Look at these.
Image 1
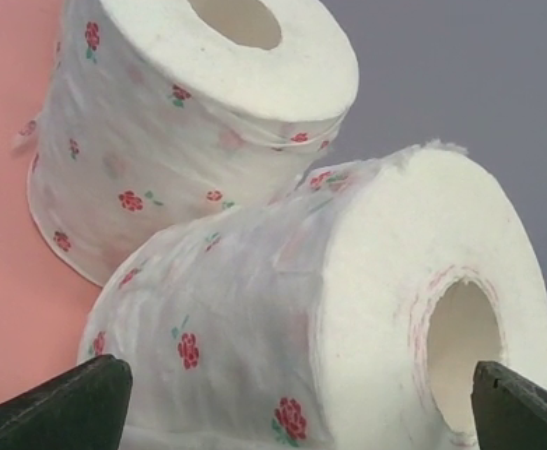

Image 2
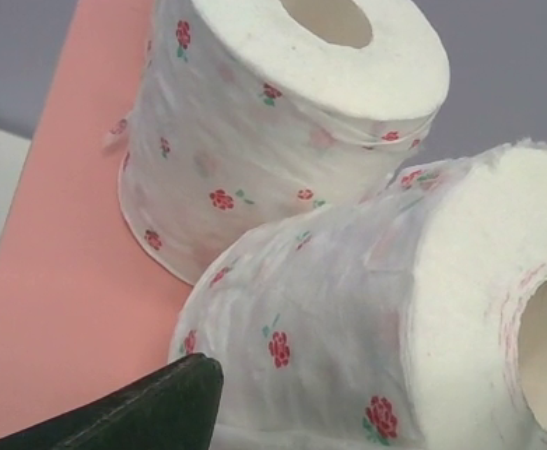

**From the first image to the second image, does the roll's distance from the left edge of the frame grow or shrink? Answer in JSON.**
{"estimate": "grow"}

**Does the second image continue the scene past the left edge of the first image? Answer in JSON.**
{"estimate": "yes"}

